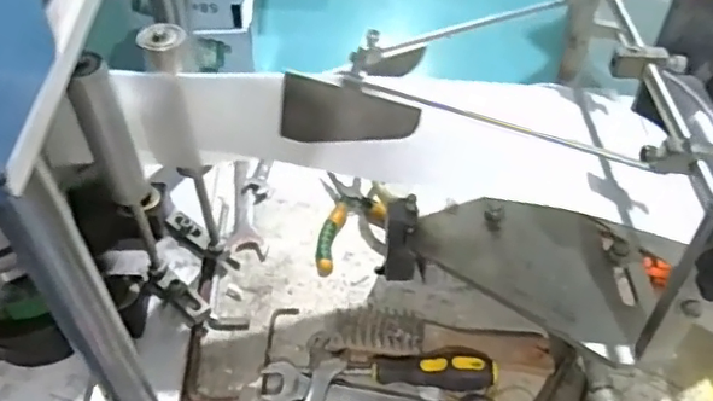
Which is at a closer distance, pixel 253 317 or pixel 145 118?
pixel 145 118

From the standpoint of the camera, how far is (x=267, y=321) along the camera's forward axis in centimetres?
66.3

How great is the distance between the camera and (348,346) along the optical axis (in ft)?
2.050

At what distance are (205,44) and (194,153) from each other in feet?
5.315

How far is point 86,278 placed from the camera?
0.416 metres

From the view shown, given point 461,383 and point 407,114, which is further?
point 461,383

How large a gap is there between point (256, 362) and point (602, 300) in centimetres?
32.3

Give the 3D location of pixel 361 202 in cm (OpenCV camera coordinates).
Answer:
(0.6, 0.3, 75.9)

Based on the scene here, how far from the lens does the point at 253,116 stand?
539mm

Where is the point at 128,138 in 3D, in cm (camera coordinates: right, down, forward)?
(-18.1, -4.8, 54.4)

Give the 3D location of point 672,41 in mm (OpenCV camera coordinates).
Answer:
(342, -170, 734)

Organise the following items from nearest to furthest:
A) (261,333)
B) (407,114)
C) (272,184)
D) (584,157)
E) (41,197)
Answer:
(41,197)
(407,114)
(584,157)
(261,333)
(272,184)

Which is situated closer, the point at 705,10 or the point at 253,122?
the point at 253,122

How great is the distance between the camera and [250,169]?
809 millimetres

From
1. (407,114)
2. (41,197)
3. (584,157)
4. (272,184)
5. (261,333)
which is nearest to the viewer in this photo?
(41,197)

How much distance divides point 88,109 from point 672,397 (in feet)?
1.840

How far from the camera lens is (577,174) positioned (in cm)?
56.6

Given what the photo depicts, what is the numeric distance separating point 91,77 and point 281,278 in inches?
11.41

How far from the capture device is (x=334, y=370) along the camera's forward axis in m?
0.605

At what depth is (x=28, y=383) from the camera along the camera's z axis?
594 millimetres

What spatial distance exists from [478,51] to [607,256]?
2.040m

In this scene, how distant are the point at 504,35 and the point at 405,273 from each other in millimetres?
1991

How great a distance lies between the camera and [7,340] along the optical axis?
598mm
